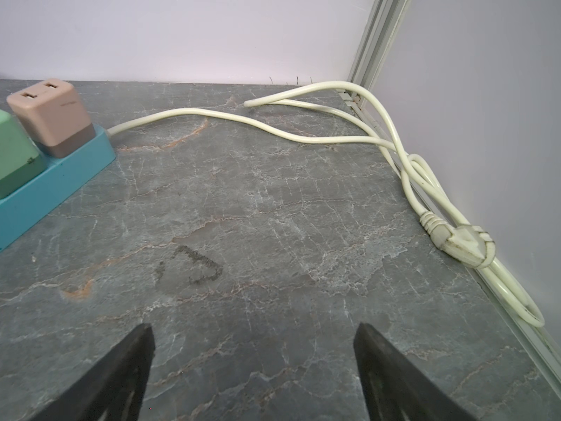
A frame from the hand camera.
Am I, at my fingertips, closer than 0.09 m to the blue strip located at column 4, row 218? Answer yes or no. Answer: no
